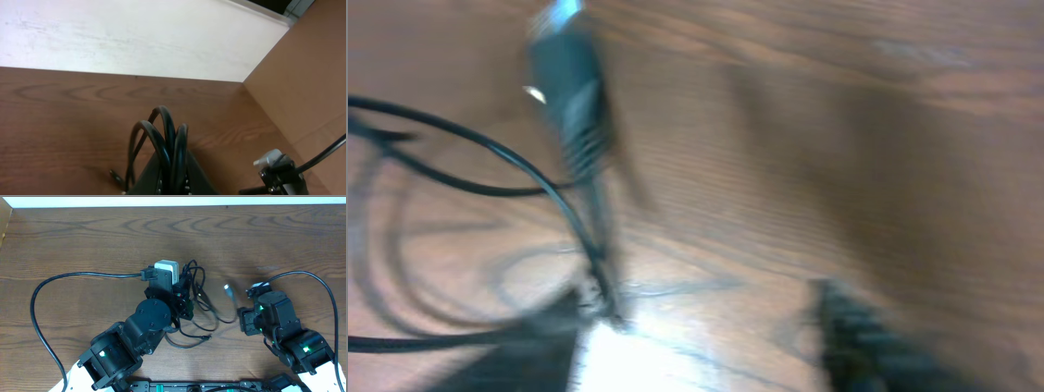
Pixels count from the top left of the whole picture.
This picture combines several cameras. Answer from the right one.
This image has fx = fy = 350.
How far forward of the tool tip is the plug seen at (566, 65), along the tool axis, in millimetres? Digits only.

257

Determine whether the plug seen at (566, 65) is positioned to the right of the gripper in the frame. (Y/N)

N

